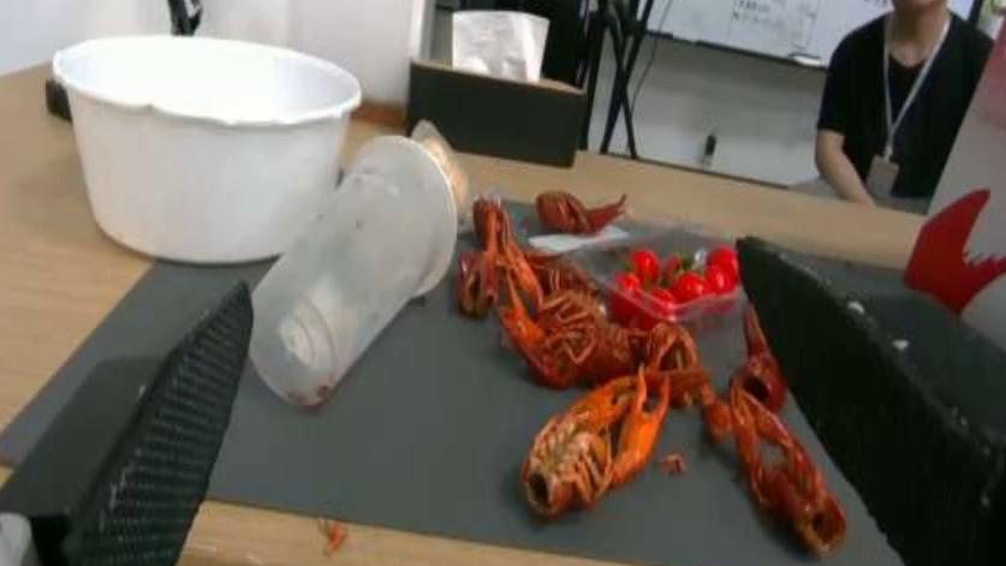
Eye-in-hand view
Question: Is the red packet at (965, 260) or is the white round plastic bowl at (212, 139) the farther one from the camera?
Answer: red packet

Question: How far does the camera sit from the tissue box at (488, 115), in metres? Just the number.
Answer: 0.751

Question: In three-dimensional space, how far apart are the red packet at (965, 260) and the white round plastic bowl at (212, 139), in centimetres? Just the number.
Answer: 66.4

